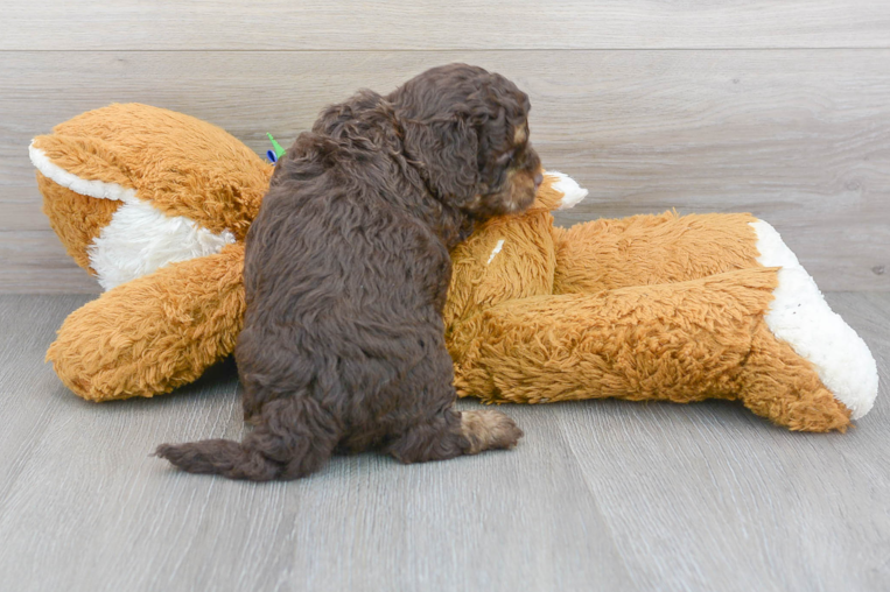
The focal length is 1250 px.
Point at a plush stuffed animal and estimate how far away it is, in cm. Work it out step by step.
Pixel: (497, 291)
Edges: (54, 227), (870, 356)
Span in pixels = √((870 - 54)² + (356 - 227)²) = 826 px
Actual span ≈ 56.0 cm
Depth = focal length × actual span / span in pixels = 1250 × 56.0 / 826 = 84.7 cm
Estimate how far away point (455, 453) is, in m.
0.758
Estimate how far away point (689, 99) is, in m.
1.023
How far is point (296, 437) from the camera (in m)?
0.721
